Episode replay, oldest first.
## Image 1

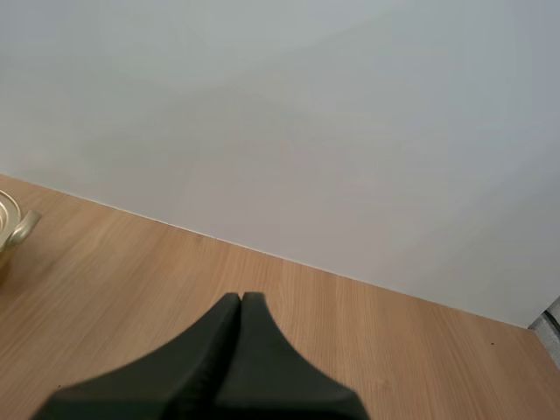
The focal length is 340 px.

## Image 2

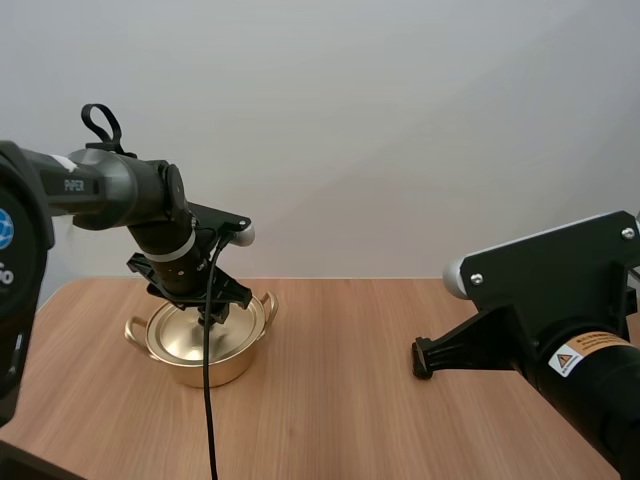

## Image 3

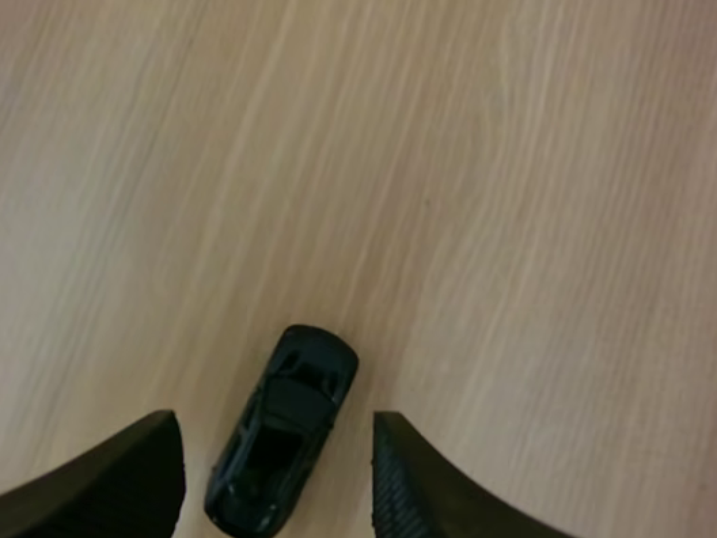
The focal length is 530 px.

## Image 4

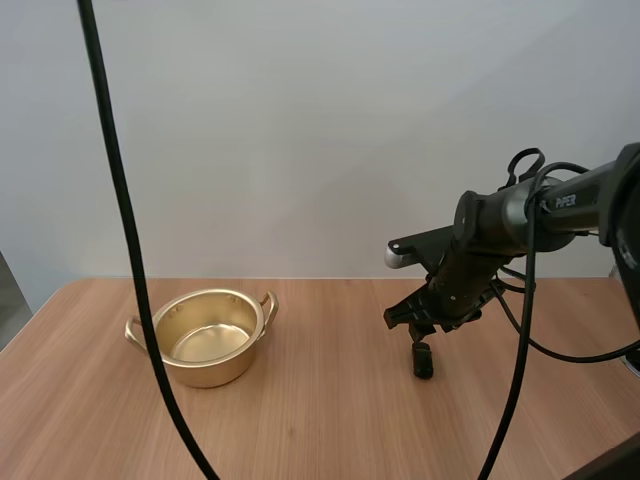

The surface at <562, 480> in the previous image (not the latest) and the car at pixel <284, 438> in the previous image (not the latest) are 99 millimeters apart.
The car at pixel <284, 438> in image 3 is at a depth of 161 millimeters.
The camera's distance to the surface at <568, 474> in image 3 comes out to 183 millimeters.
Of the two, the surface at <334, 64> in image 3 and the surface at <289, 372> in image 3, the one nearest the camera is the surface at <289, 372> in image 3.
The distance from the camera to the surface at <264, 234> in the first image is 500 millimeters.
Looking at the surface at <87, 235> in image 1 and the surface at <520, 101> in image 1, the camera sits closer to the surface at <520, 101> in image 1.
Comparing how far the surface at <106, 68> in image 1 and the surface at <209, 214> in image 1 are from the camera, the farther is the surface at <209, 214> in image 1.
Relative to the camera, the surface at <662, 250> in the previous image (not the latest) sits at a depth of 196 millimeters.
